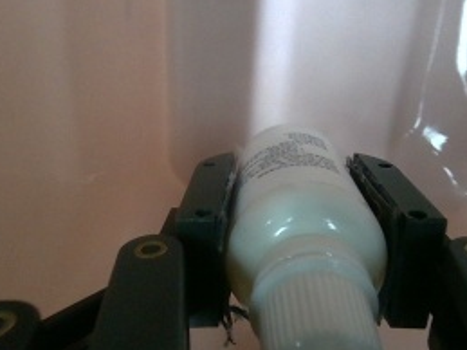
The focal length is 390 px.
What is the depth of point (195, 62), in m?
0.16
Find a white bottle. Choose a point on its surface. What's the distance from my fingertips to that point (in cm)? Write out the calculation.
Where the fingertips would meet: at (284, 192), depth: about 11.2 cm
White bottle: at (305, 258), depth: about 6.4 cm
Ahead = object depth - fingertip depth = 6.4 - 11.2 = -4.8 cm
Right of the fingertips: about 0.0 cm
Down from the fingertips: about 0.8 cm
Distance = sqrt(ahead^2 + right^2 + down^2) = sqrt((-4.8)^2 + 0.0^2 + 0.8^2) = 4.9 cm
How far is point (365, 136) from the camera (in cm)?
16.5
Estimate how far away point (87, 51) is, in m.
0.15
